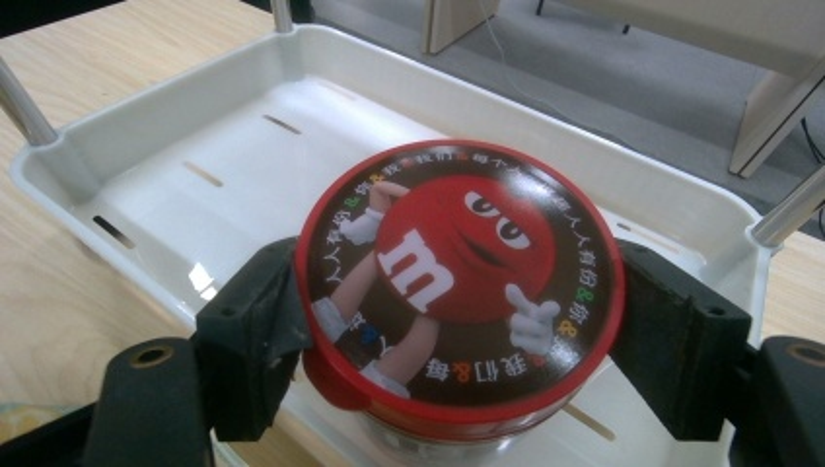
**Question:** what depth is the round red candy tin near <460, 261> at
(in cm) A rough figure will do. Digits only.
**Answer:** 8

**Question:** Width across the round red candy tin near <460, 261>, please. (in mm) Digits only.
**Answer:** 62

